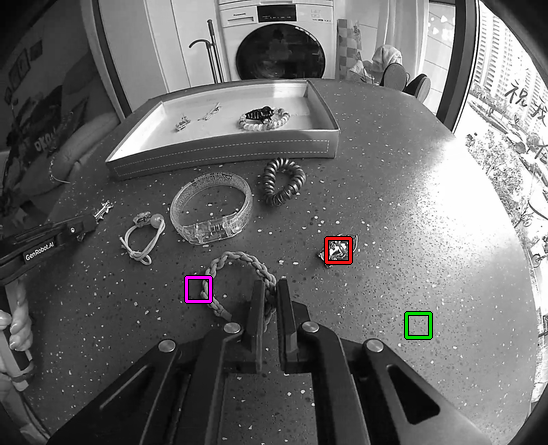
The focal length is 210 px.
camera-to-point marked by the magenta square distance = 146 mm.
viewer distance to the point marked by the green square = 115 mm.
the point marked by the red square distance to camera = 149 mm.
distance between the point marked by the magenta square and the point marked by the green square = 166 mm.
